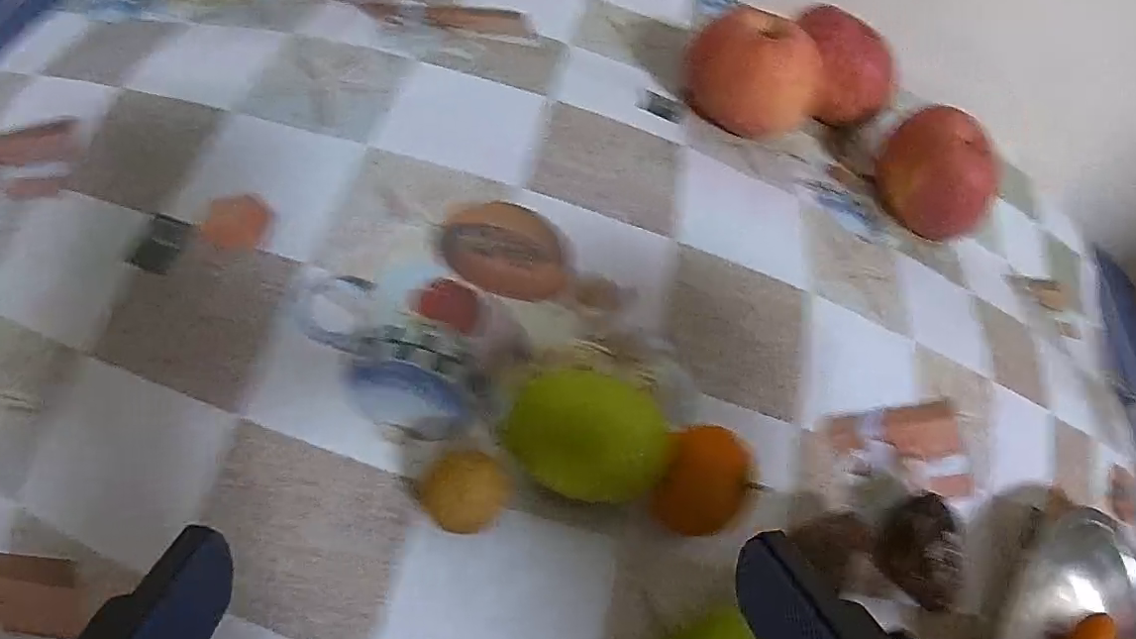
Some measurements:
The breadth of the green apple at (586, 435) is about 4.9 cm.
The camera depth at the green apple at (586, 435) is 16.8 cm.
